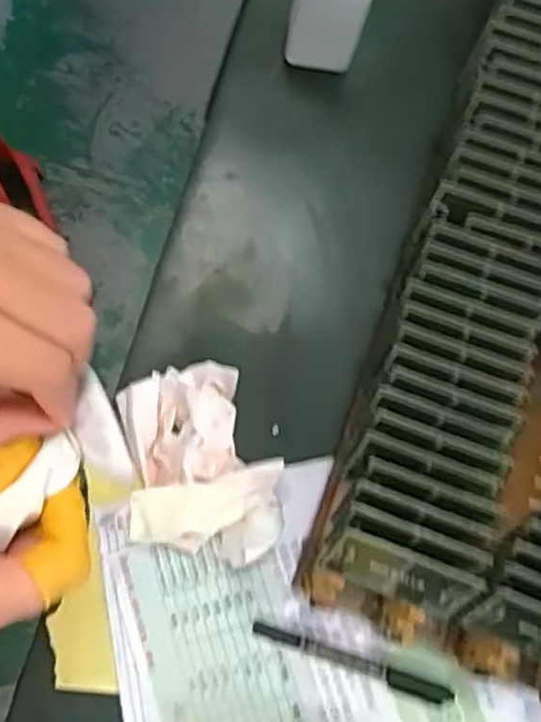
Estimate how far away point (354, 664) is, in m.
0.481
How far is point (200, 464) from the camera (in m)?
0.473
